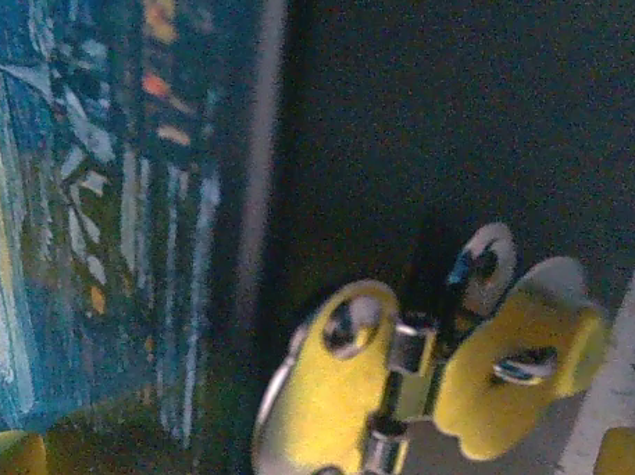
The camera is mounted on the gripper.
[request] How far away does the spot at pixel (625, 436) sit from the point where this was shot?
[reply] 8.5 cm
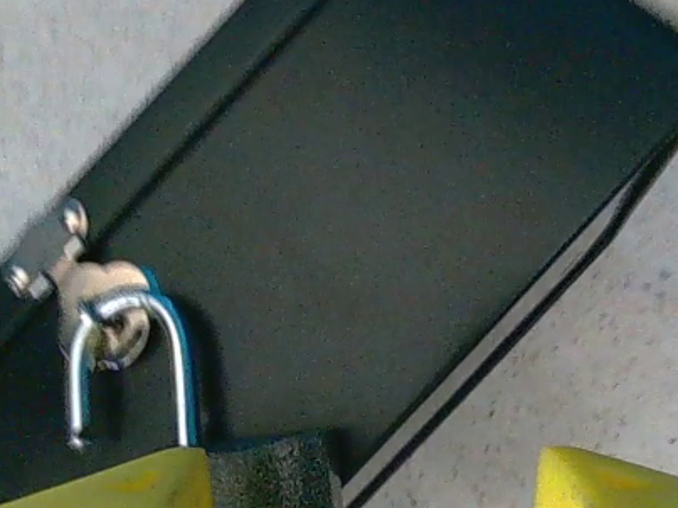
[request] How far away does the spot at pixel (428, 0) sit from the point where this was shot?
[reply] 13.1 cm
